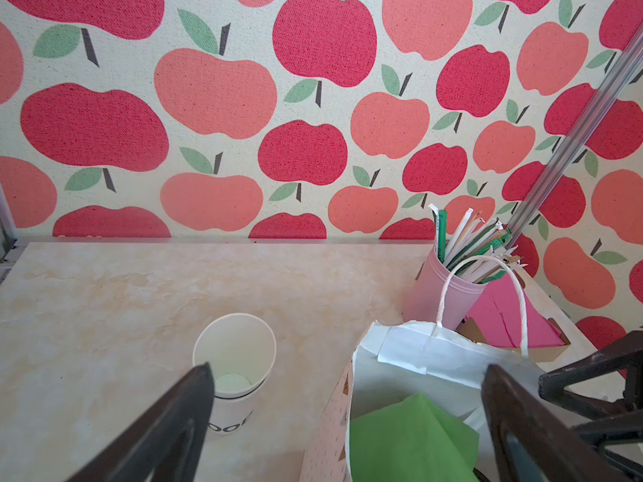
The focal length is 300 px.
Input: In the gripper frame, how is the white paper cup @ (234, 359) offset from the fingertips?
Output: left by 5.9 in; down by 10.4 in; forward by 8.3 in
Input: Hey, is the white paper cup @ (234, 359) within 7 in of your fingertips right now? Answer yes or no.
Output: no
